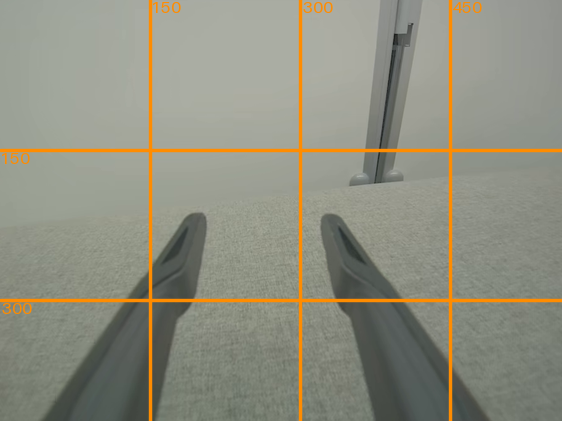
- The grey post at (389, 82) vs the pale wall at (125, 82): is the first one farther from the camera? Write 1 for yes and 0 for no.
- 1
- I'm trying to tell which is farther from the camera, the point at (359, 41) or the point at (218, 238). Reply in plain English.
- Depth comparison of the point at (359, 41) and the point at (218, 238): the farther is the point at (359, 41).
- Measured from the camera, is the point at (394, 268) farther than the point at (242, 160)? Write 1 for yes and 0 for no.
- 0
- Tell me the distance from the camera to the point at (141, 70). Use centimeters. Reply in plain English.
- From the lens, the point at (141, 70) is about 45.1 cm away.
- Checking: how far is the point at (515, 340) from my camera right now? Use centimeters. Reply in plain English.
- In this image, the depth of the point at (515, 340) is roughly 13.4 cm.
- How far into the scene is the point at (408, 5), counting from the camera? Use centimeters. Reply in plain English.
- Along the camera's viewing axis, the point at (408, 5) is 45.8 cm out.
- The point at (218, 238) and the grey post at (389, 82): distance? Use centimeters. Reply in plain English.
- As the crow flies, the point at (218, 238) to the grey post at (389, 82) is 46.1 cm.
